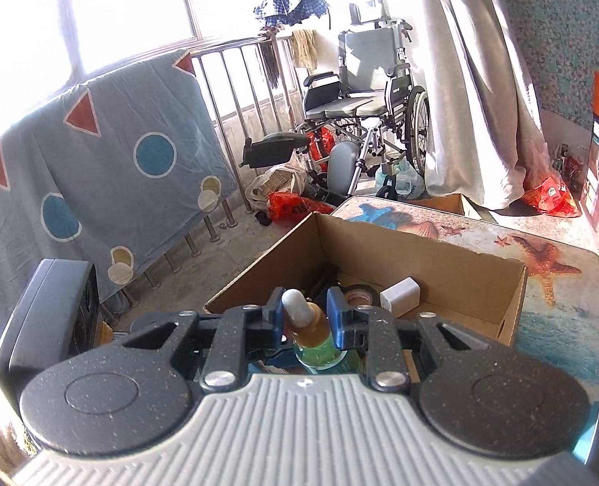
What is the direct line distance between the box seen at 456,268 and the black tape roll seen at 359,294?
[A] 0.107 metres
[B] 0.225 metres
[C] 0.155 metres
C
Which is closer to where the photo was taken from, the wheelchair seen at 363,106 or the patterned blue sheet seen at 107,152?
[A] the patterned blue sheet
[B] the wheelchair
A
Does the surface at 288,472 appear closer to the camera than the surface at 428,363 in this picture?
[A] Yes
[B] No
A
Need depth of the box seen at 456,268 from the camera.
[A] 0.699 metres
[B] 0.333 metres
B
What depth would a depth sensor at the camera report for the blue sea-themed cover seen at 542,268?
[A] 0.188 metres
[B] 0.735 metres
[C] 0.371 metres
C
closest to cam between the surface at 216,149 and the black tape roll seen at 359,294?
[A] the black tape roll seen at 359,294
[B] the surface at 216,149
A
